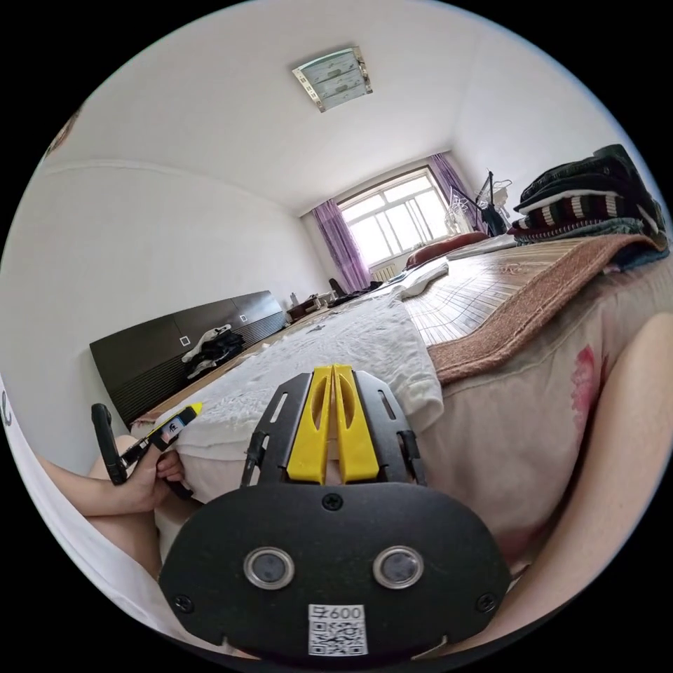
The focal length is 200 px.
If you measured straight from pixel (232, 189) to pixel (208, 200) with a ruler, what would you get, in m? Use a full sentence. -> Measured in 3D, the distance from pixel (232, 189) to pixel (208, 200) is 0.68 meters.
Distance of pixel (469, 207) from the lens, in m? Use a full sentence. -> Pixel (469, 207) is at a depth of 2.42 meters.
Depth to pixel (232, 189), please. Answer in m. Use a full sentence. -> The estimated depth of pixel (232, 189) from the camera is 2.25 meters.
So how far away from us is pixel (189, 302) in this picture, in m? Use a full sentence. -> Relative to the camera, pixel (189, 302) sits at a depth of 1.54 meters.
